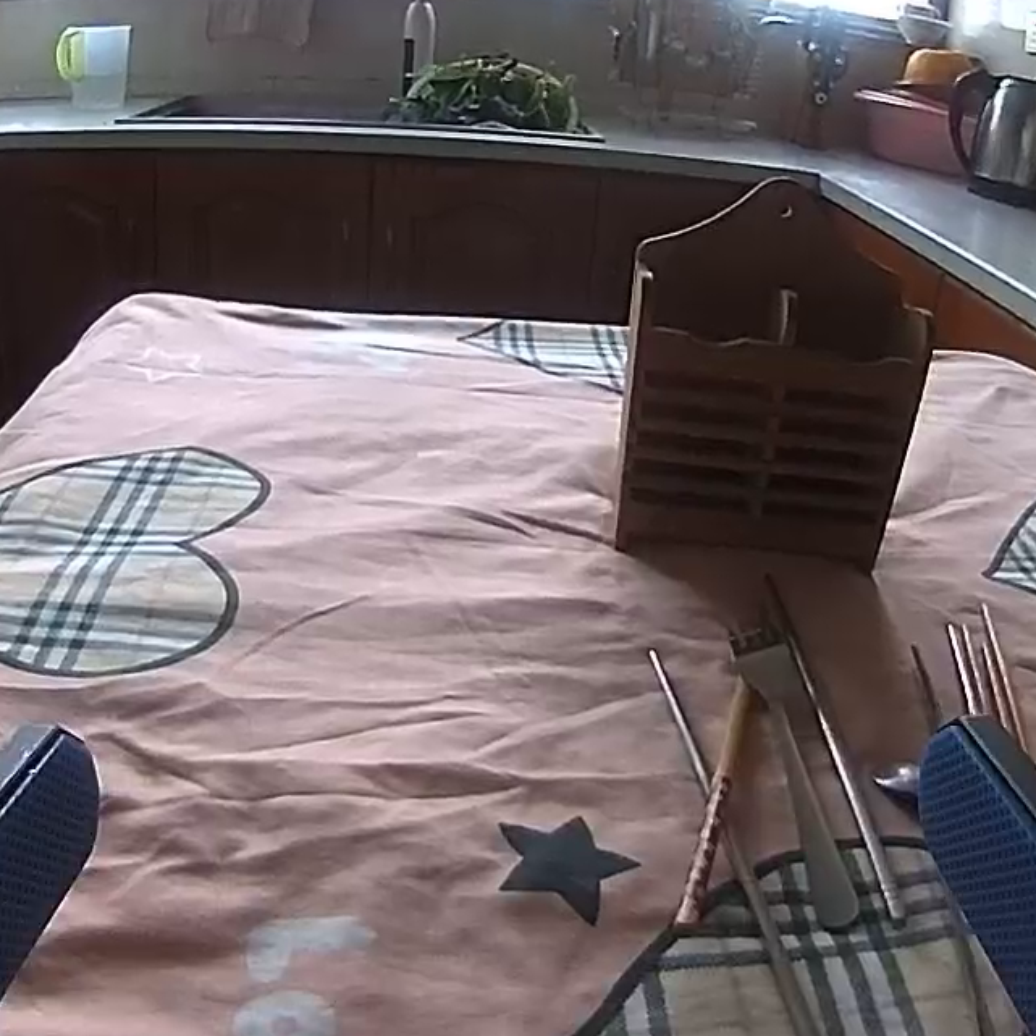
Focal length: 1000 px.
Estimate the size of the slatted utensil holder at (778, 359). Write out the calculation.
Physical size: about 19.0 cm
Edges: (761, 549), (793, 182)
Size in the image = sqrt((793 - 761)^2 + (549 - 182)^2) = 368 px
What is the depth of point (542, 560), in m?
0.482
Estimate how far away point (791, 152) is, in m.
1.714
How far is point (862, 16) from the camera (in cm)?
202.0
